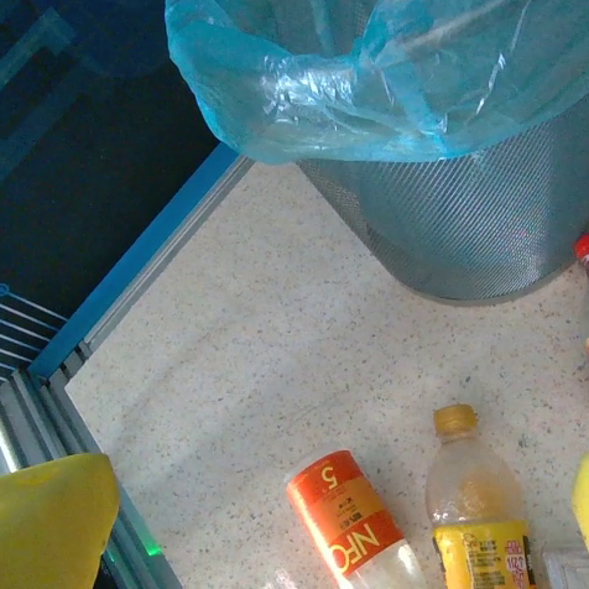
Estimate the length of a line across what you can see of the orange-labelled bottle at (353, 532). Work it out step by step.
Actual size: about 5.6 cm
Endpoints: (320, 552), (389, 512)
Size in the image = sqrt((389 - 320)^2 + (552 - 512)^2) = 80 px
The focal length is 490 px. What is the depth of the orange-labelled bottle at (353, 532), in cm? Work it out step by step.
Depth = focal length * actual size / size in the image = 490 * 5.6 / 80 = 34.3 cm
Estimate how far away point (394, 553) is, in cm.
32.5
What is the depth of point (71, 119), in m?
0.56
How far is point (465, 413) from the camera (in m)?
0.35
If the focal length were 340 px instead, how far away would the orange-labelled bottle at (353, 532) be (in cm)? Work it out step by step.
Depth = focal length * actual size / size in the image = 340 * 5.6 / 80 = 23.8 cm
